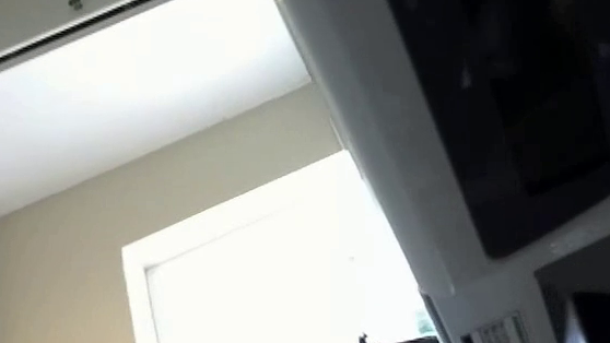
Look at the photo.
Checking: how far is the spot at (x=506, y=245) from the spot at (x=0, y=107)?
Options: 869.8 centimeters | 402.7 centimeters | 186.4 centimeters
186.4 centimeters
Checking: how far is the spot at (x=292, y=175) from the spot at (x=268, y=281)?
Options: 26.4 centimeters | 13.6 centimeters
26.4 centimeters
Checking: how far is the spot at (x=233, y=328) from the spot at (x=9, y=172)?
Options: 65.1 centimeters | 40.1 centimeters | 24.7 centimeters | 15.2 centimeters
65.1 centimeters
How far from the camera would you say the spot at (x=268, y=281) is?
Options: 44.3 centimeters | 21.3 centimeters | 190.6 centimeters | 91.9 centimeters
190.6 centimeters
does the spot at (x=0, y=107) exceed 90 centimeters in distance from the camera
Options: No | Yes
Yes
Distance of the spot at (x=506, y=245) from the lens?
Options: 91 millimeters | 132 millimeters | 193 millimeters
193 millimeters
